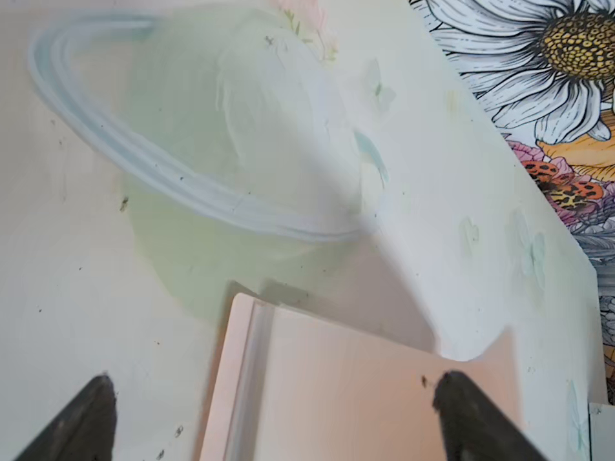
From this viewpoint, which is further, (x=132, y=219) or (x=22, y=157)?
(x=132, y=219)

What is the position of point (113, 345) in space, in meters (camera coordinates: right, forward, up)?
(-0.084, 0.192, -0.045)

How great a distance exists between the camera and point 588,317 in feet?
2.54

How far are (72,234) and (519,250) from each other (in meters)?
0.54

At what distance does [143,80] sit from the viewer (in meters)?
0.21

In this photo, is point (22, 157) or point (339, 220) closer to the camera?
point (22, 157)

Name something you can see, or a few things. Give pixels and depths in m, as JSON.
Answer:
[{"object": "pale green ringed planet", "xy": [227, 130], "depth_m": 0.244}]

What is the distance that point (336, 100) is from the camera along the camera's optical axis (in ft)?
1.06

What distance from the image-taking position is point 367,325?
325 millimetres

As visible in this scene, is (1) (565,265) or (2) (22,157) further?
(1) (565,265)

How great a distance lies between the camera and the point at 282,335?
0.27 metres

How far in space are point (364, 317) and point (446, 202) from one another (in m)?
0.17

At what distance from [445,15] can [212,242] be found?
14.72 inches

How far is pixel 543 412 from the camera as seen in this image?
56.6cm

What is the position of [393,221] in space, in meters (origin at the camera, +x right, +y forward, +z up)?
(0.070, 0.367, 0.009)

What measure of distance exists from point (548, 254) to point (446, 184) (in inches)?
12.07

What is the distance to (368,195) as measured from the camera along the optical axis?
343 mm

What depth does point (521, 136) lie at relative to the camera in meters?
0.60
